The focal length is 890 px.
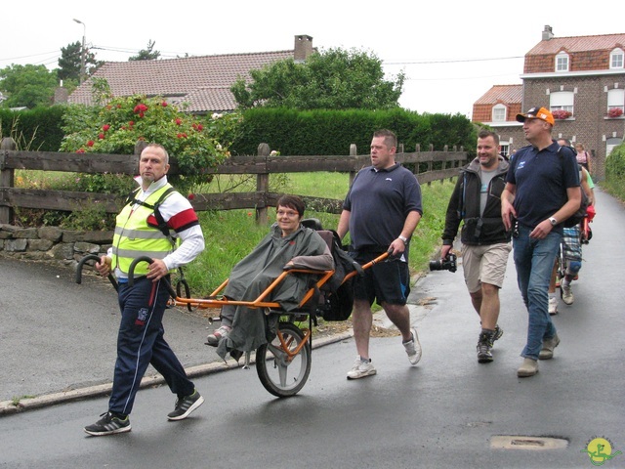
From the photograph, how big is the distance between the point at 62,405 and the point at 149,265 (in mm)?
1750

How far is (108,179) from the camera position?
11.8 m

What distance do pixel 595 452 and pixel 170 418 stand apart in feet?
9.25

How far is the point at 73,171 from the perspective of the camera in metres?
11.7

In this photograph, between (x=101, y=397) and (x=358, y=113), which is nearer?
(x=101, y=397)

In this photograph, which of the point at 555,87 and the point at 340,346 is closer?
the point at 340,346

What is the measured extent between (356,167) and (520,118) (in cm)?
672

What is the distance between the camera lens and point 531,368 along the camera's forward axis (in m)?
7.11

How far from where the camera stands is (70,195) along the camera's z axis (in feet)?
38.5

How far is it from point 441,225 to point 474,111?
53.6 meters

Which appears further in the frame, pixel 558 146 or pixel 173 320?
pixel 173 320

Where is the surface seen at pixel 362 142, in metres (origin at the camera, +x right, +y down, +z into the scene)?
(1.72, -3.16, 30.39)

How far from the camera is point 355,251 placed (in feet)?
24.6

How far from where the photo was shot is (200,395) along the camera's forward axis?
260 inches

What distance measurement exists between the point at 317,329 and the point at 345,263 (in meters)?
2.96

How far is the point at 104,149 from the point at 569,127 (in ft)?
182

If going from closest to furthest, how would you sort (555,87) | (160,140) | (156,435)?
(156,435)
(160,140)
(555,87)

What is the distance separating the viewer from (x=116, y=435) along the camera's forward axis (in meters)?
5.78

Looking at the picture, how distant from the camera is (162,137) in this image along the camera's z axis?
471 inches

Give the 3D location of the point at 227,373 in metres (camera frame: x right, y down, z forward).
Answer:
(-0.74, 1.21, 7.73)

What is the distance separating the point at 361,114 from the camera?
1200 inches

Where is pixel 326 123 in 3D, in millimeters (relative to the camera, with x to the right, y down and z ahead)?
(494, -3870, 31031)

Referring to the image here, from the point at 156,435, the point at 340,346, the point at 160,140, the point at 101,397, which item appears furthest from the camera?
the point at 160,140
